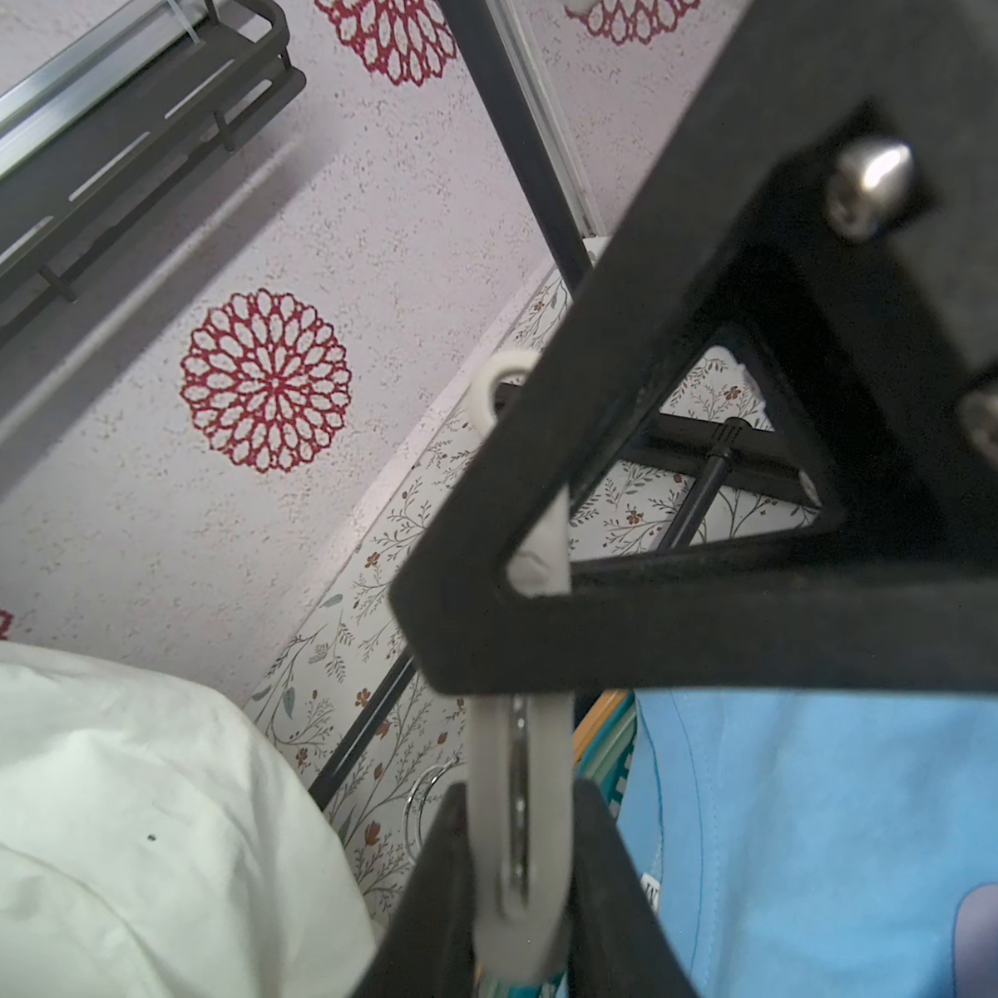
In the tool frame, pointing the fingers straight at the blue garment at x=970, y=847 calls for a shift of 14 centimeters right and 9 centimeters down.
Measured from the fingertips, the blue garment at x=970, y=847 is 17 centimeters away.
